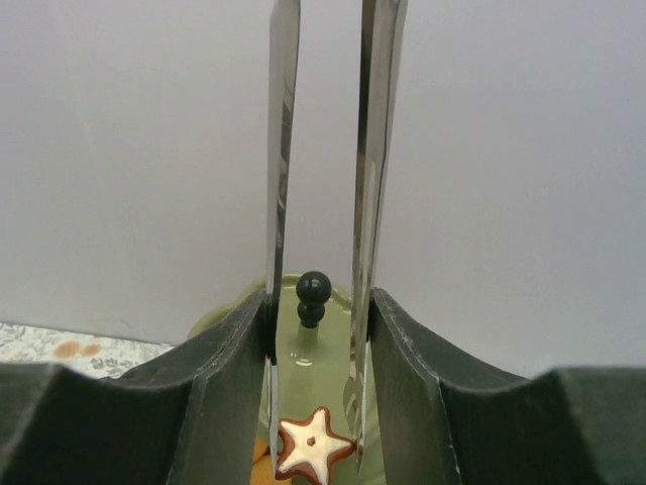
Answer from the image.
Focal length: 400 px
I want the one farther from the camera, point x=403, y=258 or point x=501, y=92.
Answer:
Point x=403, y=258
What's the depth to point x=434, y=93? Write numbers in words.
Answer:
Four hundred twenty-four millimetres
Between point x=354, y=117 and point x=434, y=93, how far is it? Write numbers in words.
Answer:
Eighty-nine millimetres
